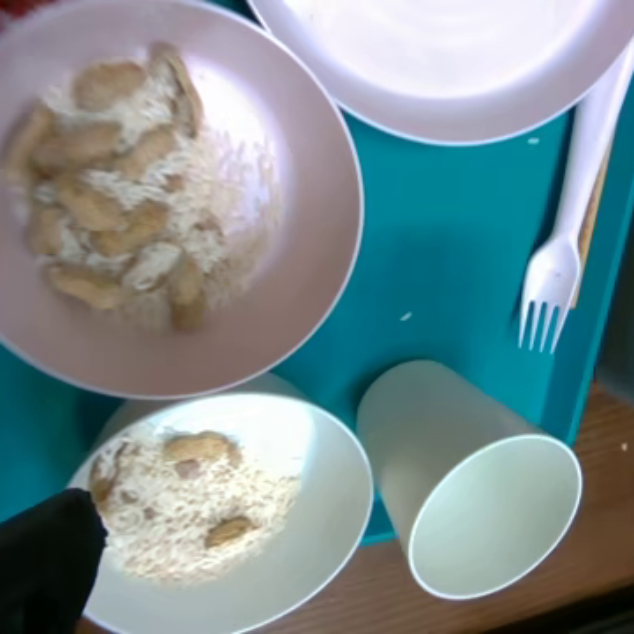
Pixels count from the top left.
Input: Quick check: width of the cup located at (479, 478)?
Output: 0.069 metres
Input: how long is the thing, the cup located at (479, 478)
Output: 0.099 metres
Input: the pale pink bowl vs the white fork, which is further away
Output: The white fork
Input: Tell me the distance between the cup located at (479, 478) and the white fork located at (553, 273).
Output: 0.105 metres
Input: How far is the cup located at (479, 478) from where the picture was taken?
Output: 0.266 metres
